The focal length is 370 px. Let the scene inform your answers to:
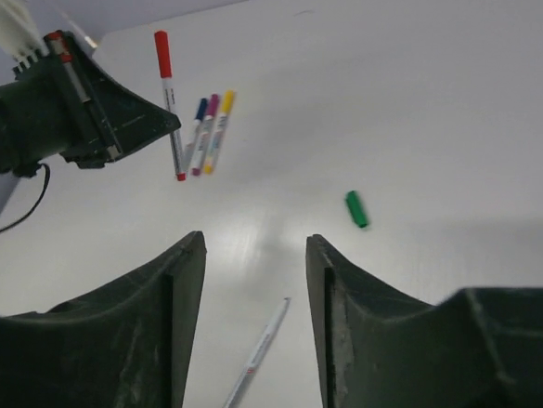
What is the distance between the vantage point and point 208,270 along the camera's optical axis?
42.7 centimetres

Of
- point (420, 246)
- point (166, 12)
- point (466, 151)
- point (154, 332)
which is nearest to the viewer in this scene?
point (154, 332)

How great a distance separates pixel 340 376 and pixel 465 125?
38.2 centimetres

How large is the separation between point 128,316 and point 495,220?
35.5 cm

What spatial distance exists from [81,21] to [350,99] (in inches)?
26.99

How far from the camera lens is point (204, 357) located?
381 millimetres

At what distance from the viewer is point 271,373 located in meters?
0.350

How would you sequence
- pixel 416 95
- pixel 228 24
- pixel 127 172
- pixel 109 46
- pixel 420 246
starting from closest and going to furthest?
pixel 420 246 < pixel 416 95 < pixel 127 172 < pixel 228 24 < pixel 109 46

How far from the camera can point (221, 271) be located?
42.1 cm

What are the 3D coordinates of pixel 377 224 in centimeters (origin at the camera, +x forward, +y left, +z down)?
(37.8, -10.9, 2.1)

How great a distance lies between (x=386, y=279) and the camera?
1.149 ft

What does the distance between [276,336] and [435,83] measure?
342 mm

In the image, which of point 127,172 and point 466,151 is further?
point 127,172

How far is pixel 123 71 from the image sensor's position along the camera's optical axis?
2.335ft

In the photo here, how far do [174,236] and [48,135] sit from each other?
0.773 ft

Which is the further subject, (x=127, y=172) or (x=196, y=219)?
(x=127, y=172)

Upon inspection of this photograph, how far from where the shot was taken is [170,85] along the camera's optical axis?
351mm

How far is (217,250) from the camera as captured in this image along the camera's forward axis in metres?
0.436

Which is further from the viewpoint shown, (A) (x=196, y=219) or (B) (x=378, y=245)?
(A) (x=196, y=219)

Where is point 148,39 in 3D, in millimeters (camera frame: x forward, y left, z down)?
(732, 250, -335)

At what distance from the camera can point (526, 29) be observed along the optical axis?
0.419 meters

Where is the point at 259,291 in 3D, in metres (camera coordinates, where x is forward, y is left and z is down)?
(0.392, 0.013, 0.093)
